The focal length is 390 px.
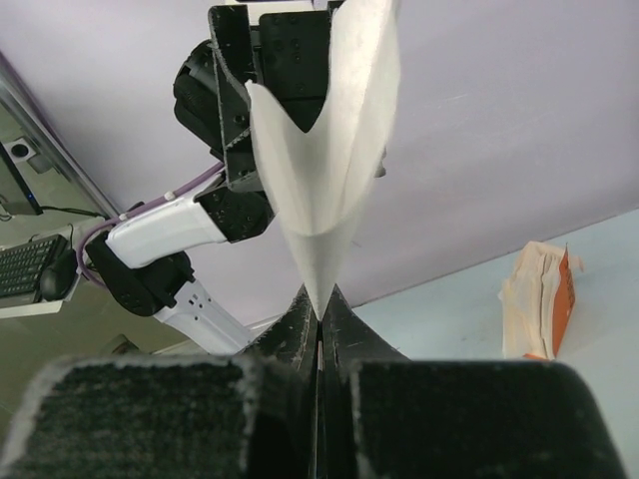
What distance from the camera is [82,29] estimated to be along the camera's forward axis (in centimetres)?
61.8

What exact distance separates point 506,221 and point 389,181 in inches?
10.94

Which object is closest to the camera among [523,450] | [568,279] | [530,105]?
[523,450]

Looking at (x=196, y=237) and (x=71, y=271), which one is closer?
(x=196, y=237)

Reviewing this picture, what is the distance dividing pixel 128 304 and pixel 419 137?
0.57 meters

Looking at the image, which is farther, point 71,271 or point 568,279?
point 71,271

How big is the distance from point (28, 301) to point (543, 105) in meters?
1.02

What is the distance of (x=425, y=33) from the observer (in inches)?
25.34

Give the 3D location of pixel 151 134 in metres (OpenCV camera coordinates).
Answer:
(-0.317, -0.197, 0.712)

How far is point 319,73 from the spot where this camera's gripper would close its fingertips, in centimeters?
13.8

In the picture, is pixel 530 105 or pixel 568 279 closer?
pixel 568 279

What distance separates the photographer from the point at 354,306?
3.111 ft

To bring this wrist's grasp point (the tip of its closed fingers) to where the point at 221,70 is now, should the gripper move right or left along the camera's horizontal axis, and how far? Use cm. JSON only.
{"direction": "left", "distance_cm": 5.3}

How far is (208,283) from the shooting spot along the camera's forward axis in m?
0.92

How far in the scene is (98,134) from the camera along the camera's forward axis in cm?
70.9

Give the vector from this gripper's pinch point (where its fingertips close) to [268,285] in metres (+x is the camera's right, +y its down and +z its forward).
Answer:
(-0.130, 0.087, 0.774)

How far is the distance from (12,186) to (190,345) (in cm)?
56.2

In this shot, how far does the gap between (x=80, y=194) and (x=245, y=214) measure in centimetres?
57.5

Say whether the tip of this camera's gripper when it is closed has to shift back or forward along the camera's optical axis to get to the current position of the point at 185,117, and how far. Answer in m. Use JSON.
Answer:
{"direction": "forward", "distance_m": 0.163}

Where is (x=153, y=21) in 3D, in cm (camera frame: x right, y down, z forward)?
(-27.1, -35.0, 61.4)

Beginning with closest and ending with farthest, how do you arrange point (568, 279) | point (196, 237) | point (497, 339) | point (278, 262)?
point (196, 237) < point (568, 279) < point (497, 339) < point (278, 262)

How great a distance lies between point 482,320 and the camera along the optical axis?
70.1 cm

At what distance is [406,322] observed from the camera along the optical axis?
77.5 cm

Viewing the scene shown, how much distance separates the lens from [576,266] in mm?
589

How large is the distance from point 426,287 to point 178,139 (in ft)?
1.89

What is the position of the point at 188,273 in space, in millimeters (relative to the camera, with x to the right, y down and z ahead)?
(-186, 44, 534)

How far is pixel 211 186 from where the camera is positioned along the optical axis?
36.5cm
